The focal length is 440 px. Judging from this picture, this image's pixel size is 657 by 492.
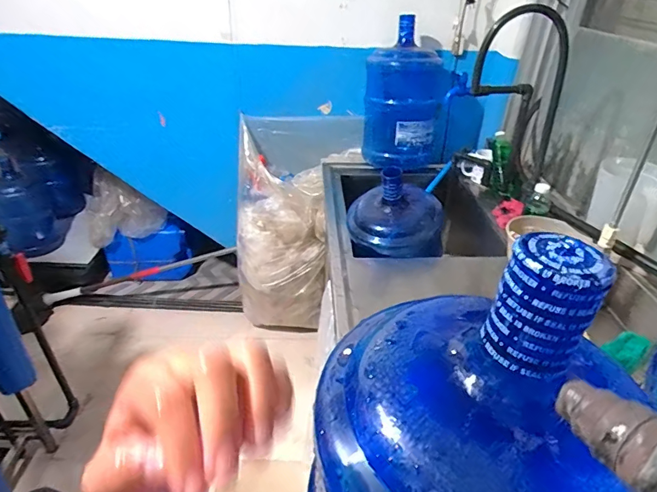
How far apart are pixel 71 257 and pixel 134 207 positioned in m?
0.506

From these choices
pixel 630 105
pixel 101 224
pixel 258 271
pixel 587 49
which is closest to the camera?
pixel 630 105

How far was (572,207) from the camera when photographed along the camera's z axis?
1326 millimetres

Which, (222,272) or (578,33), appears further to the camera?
(222,272)

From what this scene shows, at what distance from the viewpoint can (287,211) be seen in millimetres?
1767

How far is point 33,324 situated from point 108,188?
0.827 m

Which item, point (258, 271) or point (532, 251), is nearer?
point (532, 251)

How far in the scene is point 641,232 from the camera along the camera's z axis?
965 mm

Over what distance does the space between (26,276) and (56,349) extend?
1284 mm

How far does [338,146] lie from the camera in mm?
1870

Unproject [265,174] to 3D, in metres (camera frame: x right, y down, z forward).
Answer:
(-0.255, -0.293, 1.784)

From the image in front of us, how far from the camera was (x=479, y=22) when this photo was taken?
155.6cm

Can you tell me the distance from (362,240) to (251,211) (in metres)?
0.700

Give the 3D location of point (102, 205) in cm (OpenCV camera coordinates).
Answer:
(-127.2, -22.9, 246.2)

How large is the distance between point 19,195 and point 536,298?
9.205 ft

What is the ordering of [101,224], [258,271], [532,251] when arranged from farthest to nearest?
[101,224] → [258,271] → [532,251]

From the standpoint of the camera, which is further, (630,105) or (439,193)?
(439,193)

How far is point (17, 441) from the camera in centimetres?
158.4

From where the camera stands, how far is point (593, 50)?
3.984 ft

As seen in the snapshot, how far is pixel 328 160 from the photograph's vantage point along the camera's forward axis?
5.585ft

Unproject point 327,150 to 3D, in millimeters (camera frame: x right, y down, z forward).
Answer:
(-4, -410, 1879)

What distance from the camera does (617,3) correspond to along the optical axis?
149.4 cm

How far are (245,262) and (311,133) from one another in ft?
2.007
